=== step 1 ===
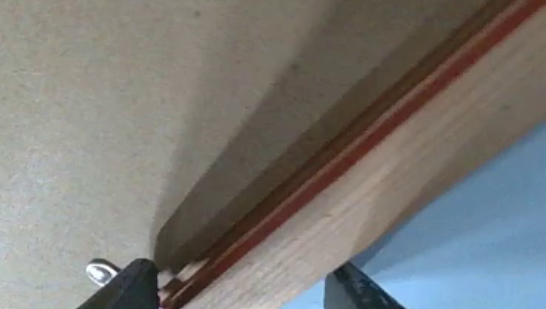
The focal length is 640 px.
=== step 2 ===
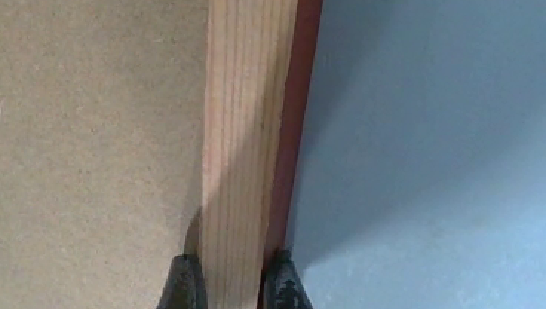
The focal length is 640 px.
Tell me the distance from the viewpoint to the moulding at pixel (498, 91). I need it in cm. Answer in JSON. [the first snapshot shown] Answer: {"result_cm": 10.7}
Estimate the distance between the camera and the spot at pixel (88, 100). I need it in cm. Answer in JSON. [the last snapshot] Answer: {"result_cm": 13.8}
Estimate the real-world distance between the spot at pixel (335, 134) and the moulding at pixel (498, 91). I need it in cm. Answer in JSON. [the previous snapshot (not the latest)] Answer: {"result_cm": 3.4}
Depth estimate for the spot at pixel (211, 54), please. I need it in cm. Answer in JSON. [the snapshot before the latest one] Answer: {"result_cm": 12.6}
